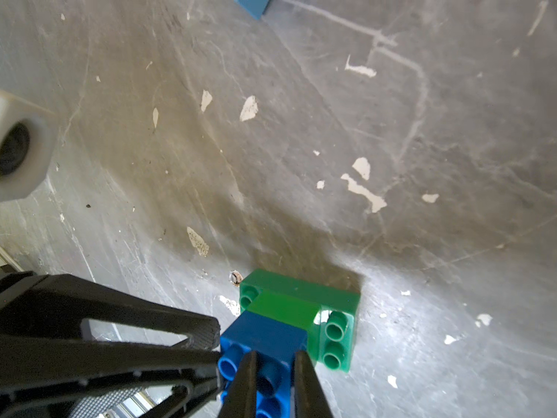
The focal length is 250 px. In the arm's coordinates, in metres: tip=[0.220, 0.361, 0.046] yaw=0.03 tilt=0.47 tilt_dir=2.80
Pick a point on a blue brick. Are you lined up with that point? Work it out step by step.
Blue brick: at (265, 337)
Spot straight below the gripper: (272, 365)
Gap right in the picture: about -0.004 m
Gap up in the picture: about 0.009 m
Picture right, in the arm's axes = (cos(yaw), sin(yaw)) = (cos(0.03), sin(0.03)) = (1.000, 0.030)
Picture up, in the arm's axes = (-sin(yaw), cos(yaw)) = (-0.030, 1.000)
Move = gap right * picture right + gap up * picture up = -0.004 * (1.000, 0.030) + 0.009 * (-0.030, 1.000) = (-0.004, 0.009) m
New position = tip + move = (0.220, 0.361) + (-0.004, 0.009) = (0.216, 0.370) m
Distance to move = sqrt((-0.004)^2 + 0.009^2) = 0.010 m
Lined up (within 0.02 m)? 0.010 < 0.02, so yes
